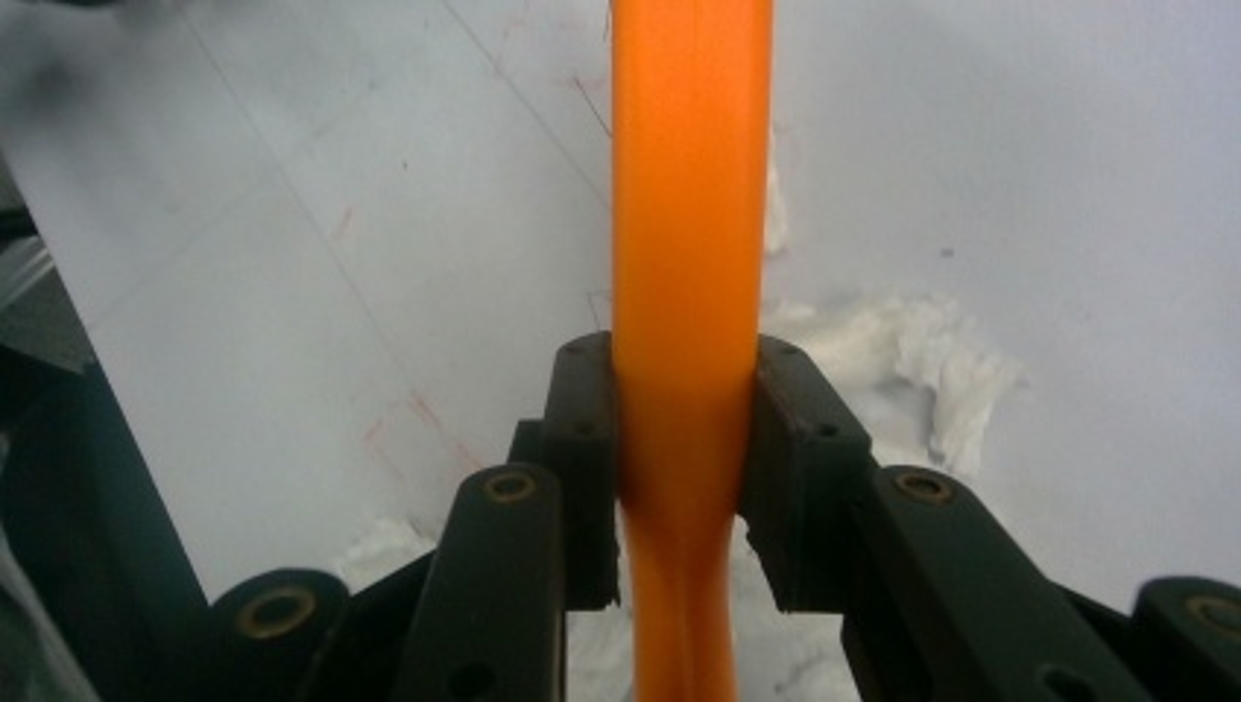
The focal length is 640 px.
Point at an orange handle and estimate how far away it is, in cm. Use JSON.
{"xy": [692, 51], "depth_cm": 8.1}
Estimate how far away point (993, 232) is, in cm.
18.4
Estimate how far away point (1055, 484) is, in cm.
17.0
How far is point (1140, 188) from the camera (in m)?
0.177
